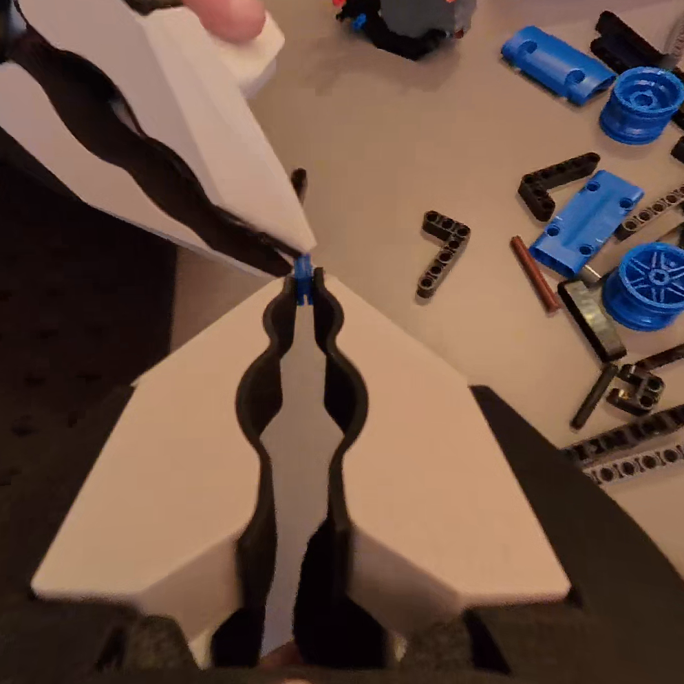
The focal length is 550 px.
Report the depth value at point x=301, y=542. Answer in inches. 8.2 in
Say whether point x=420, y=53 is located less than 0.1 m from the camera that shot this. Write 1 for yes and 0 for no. 0
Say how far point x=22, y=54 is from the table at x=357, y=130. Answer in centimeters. 18.3 cm
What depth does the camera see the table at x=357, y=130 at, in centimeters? 29.6 cm
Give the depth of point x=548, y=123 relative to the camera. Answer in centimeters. 29.0 cm
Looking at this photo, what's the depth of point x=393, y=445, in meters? 0.084 m
